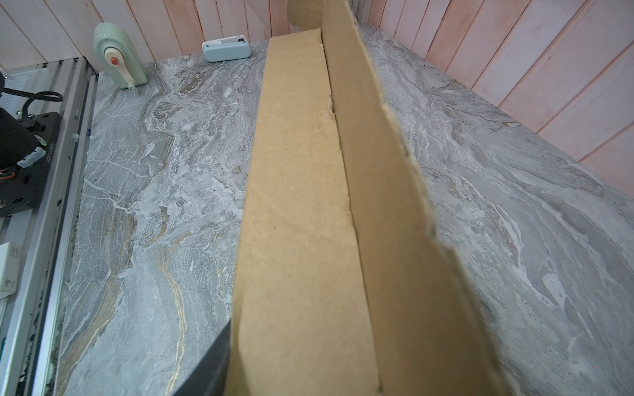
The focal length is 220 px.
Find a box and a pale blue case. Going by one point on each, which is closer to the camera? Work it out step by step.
Box: pixel (357, 315), depth ≈ 7.0 cm
Pale blue case: pixel (228, 48), depth ≈ 49.9 cm
Compare the depths: 7.0 < 49.9
Answer: box
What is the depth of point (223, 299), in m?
0.234
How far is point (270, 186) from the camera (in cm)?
10.4
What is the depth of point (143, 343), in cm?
21.2
